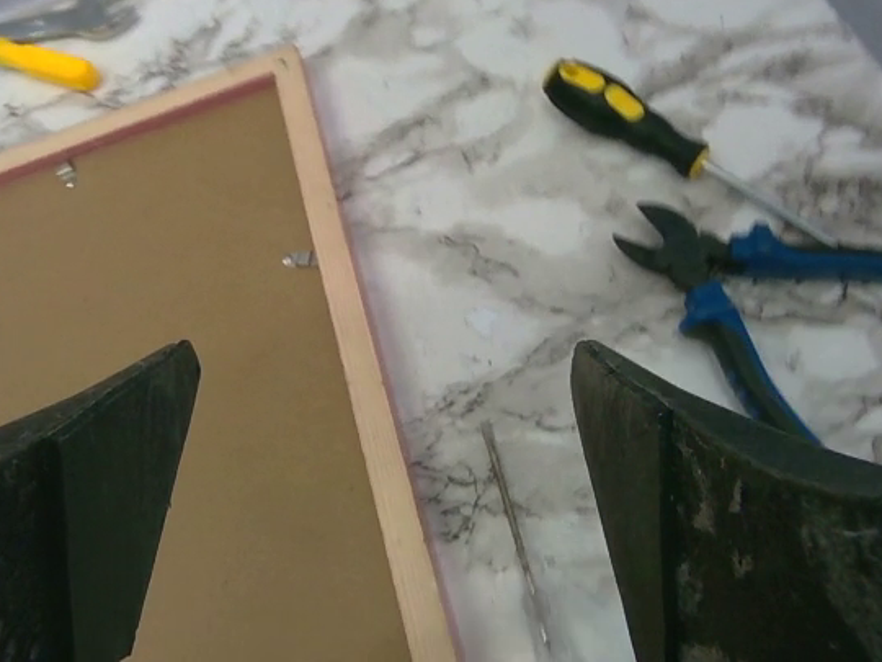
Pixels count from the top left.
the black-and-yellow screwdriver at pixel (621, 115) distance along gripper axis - 6.4 in
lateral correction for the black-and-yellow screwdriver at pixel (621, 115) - Right by 4.1 in
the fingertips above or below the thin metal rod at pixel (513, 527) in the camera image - Above
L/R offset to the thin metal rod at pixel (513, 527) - Right by 1.9 in
